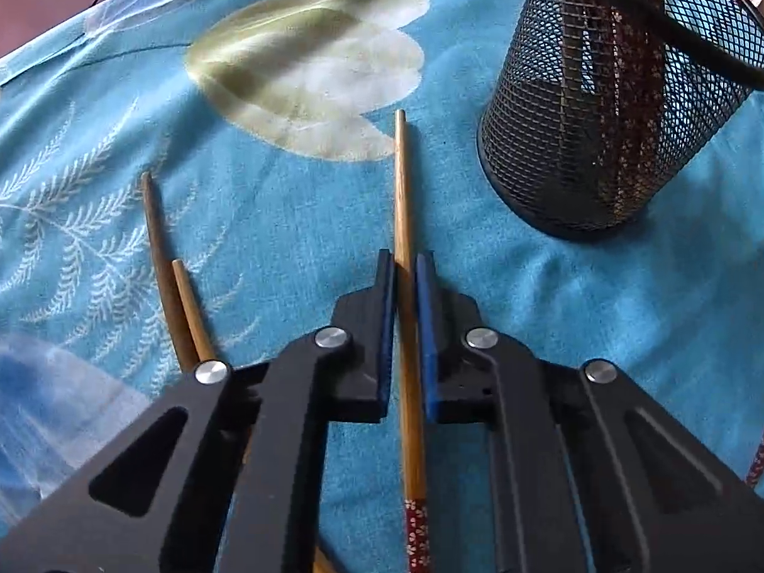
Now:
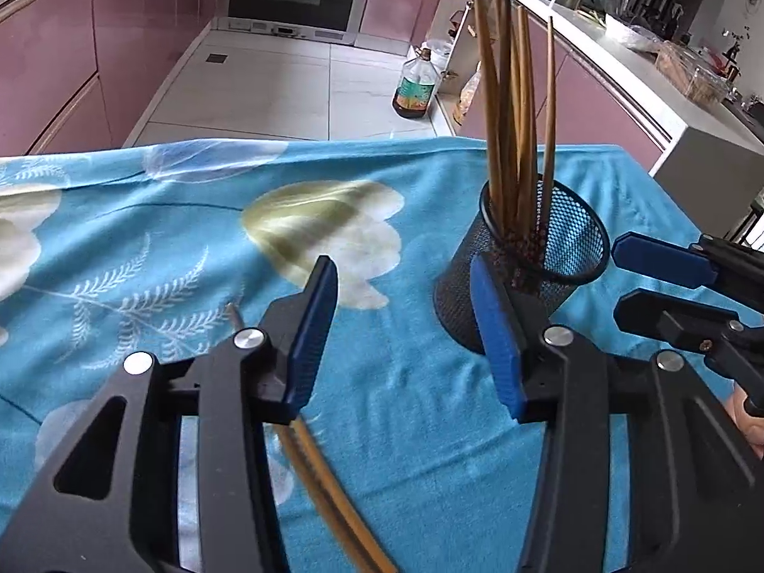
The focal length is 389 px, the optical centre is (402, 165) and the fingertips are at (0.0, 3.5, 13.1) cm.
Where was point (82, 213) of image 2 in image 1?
[17, 103]
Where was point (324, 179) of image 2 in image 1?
out of view
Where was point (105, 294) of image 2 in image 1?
[18, 191]
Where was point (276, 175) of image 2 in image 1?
out of view
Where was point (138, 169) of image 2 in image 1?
[78, 33]
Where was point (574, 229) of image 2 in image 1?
[708, 11]
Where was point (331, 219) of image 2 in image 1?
[313, 32]
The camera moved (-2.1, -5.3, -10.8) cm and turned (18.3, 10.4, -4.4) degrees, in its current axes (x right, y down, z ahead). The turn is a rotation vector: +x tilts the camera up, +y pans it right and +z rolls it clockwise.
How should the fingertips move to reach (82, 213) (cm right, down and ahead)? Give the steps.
Same point in image 1: (17, 103)
Lens distortion: too large to triangulate
Depth ≈ 21.6 cm
Right of the camera ≈ -24.1 cm
Down from the camera ≈ 3.6 cm
From the fingertips = (right, down, depth) − fingertips = (-24.1, 3.6, 21.6) − (0.0, 3.5, 13.1) = (-24.1, 0.1, 8.5) cm
Would the fingertips close on that exact spot? no
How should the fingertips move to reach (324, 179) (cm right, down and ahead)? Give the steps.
Same point in image 1: out of view, so can't triangulate
Depth ≈ 32.4 cm
Right of the camera = (x − centre x) × depth / focal length = (324 − 402) × 32.4 / 389 = -6.5 cm
Down from the camera = (y − centre y) × depth / focal length = (179 − 165) × 32.4 / 389 = 1.2 cm
From the fingertips = (right, down, depth) − fingertips = (-6.5, 1.2, 32.4) − (0.0, 3.5, 13.1) = (-6.5, -2.3, 19.3) cm
Would the fingertips close on that exact spot? no
